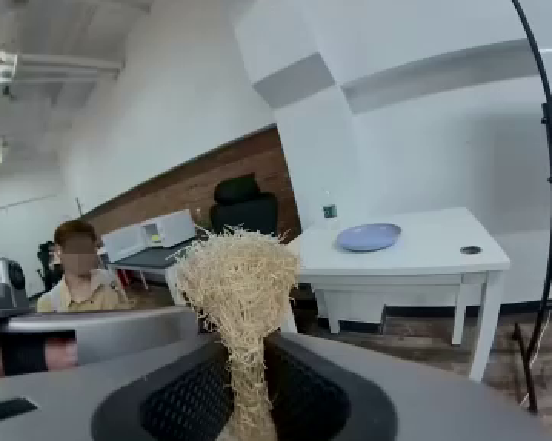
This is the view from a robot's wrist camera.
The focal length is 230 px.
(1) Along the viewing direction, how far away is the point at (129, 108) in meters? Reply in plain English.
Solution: Roughly 2.04 metres from the viewpoint.
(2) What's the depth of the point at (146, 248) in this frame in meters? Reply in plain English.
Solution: It's roughly 1.84 metres from the lens.
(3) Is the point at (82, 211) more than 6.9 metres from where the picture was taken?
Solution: nope
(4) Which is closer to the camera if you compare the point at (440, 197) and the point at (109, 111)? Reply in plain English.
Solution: Should be the point at (440, 197).
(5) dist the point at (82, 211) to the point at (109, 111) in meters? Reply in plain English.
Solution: My estimate is 2.29 metres.
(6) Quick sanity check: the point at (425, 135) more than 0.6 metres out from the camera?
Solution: yep
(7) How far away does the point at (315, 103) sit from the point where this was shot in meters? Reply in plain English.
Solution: 1.17 metres or so.
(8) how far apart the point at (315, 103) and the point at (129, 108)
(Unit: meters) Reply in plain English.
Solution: I get 2.05 metres.
